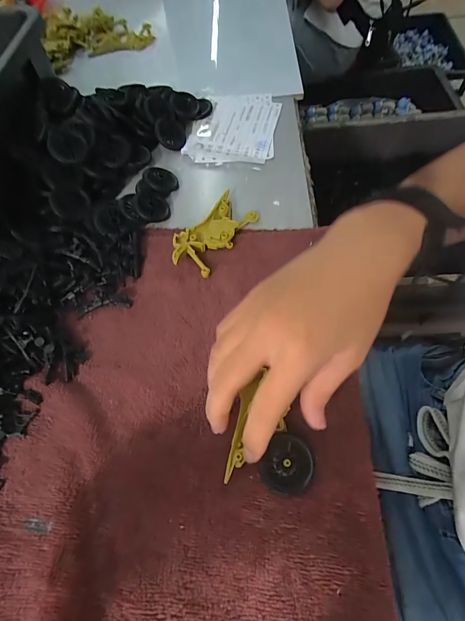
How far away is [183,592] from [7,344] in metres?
0.225

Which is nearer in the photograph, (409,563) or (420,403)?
(409,563)

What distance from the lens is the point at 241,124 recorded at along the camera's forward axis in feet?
1.362

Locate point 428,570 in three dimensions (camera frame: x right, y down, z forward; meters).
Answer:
(0.182, 0.241, 0.299)

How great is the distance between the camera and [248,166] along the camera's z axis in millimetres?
374

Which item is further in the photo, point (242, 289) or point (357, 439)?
point (242, 289)

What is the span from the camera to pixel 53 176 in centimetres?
32.8

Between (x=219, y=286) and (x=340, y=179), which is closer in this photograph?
(x=219, y=286)

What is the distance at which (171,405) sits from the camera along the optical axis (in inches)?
9.79

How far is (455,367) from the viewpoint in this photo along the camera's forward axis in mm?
380

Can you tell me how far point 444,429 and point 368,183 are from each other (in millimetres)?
474

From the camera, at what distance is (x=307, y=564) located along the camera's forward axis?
200 mm

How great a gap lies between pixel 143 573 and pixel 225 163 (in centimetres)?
38.7

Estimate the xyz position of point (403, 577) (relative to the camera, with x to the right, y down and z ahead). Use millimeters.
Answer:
(163, 253, 307)

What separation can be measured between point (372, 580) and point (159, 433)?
161 millimetres

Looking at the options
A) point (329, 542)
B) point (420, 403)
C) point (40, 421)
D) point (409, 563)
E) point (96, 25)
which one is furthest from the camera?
point (96, 25)

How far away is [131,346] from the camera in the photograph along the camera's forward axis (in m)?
0.276

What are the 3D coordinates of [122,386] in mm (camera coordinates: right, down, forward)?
(-88, 61, 259)

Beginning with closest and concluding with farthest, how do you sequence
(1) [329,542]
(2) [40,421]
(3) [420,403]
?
(1) [329,542] < (2) [40,421] < (3) [420,403]

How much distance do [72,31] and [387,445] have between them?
76.8 cm

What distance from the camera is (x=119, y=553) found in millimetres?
204

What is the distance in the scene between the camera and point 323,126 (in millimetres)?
611

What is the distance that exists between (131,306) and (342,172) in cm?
53.2
